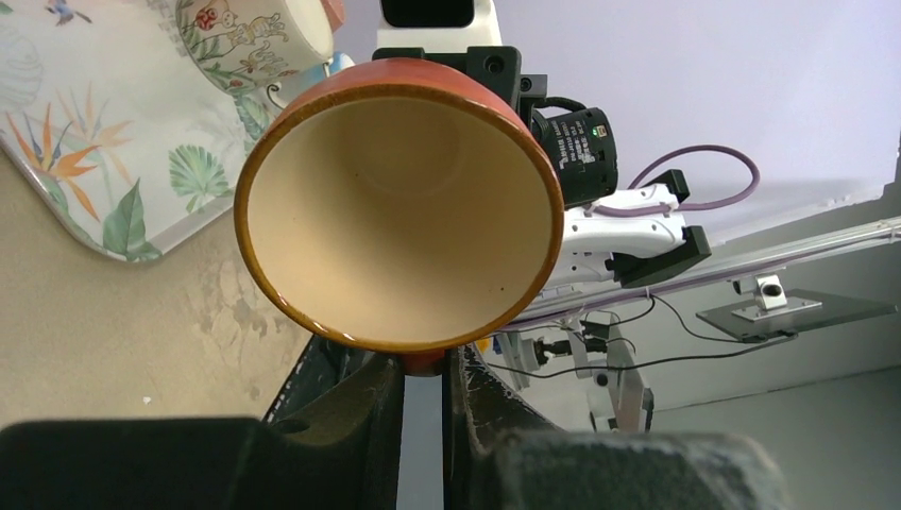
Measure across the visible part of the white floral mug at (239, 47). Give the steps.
Physical size ~ 13.7 cm
Edge pixels: (186, 47), (333, 47)
Apparent size = 333 - 186 = 147 px
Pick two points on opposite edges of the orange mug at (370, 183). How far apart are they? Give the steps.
Physical size ~ 6.8 cm
Edge pixels: (290, 103), (508, 321)
Apparent size = sqrt((508 - 290)**2 + (321 - 103)**2) = 308 px
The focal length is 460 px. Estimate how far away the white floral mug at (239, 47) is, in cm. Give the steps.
Depth = focal length * physical size / apparent size = 460 * 13.7 / 147 = 42.9 cm
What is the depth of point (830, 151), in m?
0.82
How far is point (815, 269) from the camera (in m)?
2.10
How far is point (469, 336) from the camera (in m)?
0.11
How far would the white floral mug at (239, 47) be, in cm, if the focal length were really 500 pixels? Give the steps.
Depth = focal length * physical size / apparent size = 500 * 13.7 / 147 = 46.6 cm
